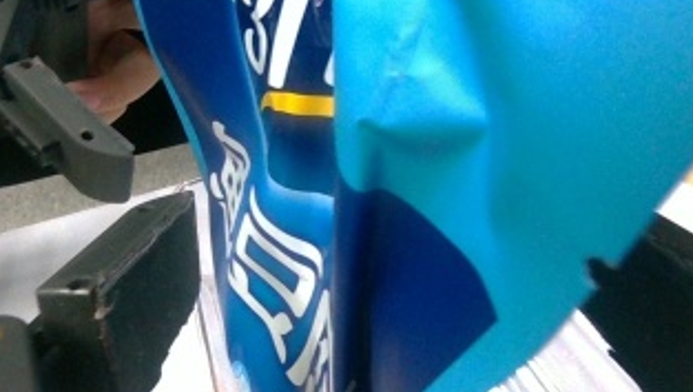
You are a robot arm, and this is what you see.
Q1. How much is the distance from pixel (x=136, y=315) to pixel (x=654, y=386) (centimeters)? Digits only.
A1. 7.9

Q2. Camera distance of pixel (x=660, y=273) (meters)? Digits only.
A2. 0.070

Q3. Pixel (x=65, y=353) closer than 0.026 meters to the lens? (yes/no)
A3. No

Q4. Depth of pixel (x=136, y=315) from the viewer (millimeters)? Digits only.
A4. 71

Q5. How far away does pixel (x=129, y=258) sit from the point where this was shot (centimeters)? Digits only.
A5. 7.1

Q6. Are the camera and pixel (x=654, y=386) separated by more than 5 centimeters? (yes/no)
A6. Yes

